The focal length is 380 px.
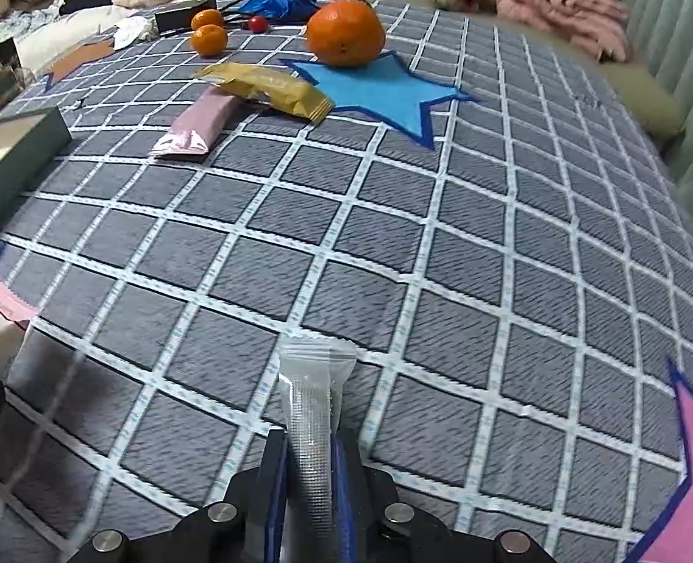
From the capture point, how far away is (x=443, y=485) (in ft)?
0.37

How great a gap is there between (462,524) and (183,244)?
16.5cm

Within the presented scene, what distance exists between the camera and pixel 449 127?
234 millimetres

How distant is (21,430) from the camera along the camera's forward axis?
0.347ft

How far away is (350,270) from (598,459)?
0.14 metres

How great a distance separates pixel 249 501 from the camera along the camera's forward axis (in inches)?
2.95

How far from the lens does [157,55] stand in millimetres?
320

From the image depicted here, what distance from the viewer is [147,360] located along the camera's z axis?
131 millimetres

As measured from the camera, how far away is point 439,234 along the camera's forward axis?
0.17 metres

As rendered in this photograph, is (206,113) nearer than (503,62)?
Yes

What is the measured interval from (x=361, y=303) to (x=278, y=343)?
0.120 ft

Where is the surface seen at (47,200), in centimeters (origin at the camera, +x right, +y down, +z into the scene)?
(-19.0, -6.2, 18.4)

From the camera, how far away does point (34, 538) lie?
0.261 ft

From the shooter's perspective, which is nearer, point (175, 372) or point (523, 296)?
point (175, 372)

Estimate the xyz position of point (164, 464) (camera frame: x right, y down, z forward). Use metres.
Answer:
(-0.063, 0.062, 0.108)

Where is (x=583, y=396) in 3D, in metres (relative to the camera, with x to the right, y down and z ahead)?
(0.105, 0.045, 0.135)

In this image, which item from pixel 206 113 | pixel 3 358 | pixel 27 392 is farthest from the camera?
pixel 206 113

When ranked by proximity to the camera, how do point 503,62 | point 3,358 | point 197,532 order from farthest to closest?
point 503,62
point 3,358
point 197,532

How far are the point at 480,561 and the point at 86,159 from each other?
0.29 metres

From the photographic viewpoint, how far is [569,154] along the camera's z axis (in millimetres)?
241

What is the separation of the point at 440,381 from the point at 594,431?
0.250ft

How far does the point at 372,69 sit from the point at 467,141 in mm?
119

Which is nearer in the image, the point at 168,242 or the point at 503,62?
the point at 168,242
